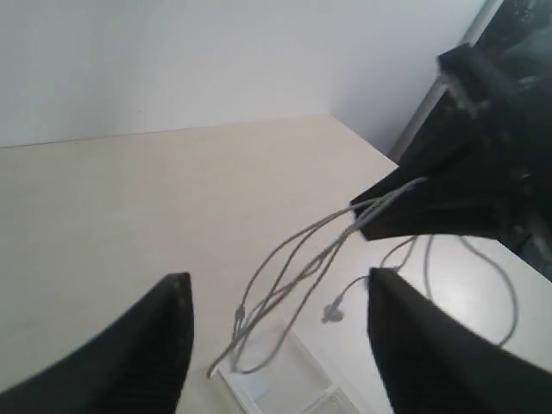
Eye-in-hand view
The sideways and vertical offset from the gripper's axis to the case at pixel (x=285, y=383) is 0.009 m right and 0.275 m down.
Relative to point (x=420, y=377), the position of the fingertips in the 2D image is higher.
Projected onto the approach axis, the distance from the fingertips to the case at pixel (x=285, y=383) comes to 0.245 m.
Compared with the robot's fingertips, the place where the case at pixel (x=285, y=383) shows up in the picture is lower.
